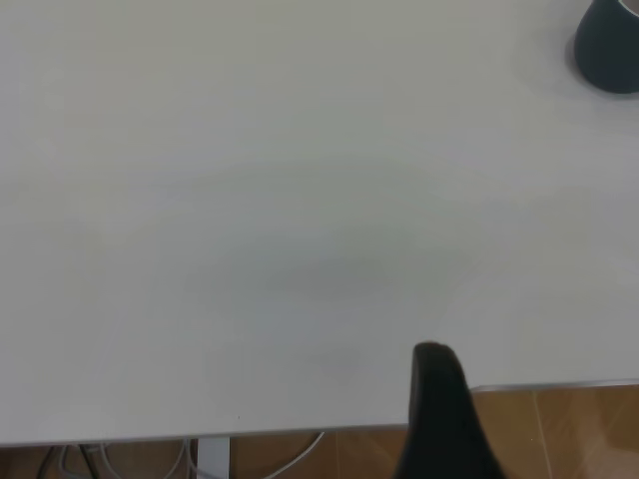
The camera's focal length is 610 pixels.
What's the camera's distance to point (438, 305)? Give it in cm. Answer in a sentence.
Its depth is about 46.2 cm.
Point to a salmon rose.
I'd need a view that shows the salmon rose, and this one doesn't.
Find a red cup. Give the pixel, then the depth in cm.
I don't see the red cup anywhere in the frame.
